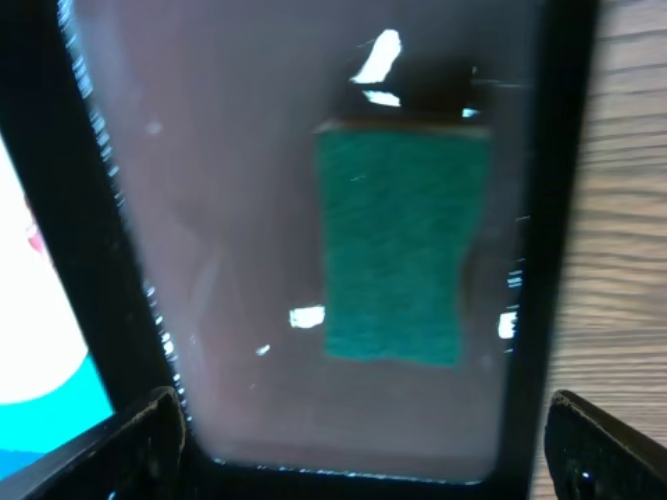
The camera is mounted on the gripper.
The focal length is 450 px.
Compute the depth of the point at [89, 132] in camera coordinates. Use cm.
approximately 19.1cm
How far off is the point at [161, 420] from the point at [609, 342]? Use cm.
approximately 18.7cm
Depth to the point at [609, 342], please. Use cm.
approximately 19.2cm
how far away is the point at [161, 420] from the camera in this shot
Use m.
approximately 0.089m
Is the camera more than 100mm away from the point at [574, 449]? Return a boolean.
false
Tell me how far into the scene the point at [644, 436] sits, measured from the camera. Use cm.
approximately 6.8cm
